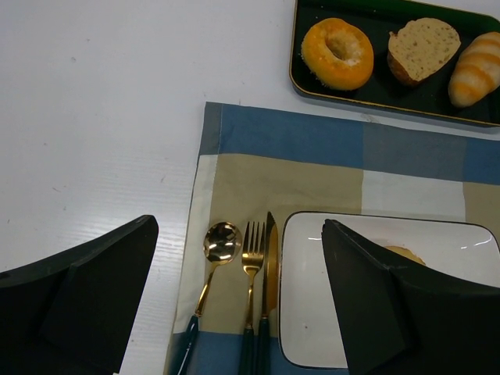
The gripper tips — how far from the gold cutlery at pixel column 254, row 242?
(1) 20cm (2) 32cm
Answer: (1) 20cm
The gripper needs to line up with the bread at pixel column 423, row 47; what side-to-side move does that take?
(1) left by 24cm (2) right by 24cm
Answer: (2) right by 24cm
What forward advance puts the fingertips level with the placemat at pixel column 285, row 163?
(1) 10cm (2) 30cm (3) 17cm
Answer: (3) 17cm
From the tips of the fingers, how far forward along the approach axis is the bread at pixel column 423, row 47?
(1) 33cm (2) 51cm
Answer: (1) 33cm
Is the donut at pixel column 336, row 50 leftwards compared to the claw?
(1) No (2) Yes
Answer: (1) No
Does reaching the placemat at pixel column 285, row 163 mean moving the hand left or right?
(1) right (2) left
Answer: (1) right
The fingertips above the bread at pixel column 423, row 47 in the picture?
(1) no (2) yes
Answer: (1) no
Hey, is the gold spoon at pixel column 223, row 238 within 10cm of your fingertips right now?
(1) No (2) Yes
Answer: (1) No
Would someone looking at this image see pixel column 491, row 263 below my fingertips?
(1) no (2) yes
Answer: (2) yes
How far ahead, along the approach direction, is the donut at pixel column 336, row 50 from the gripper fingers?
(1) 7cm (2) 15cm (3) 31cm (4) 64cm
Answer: (3) 31cm
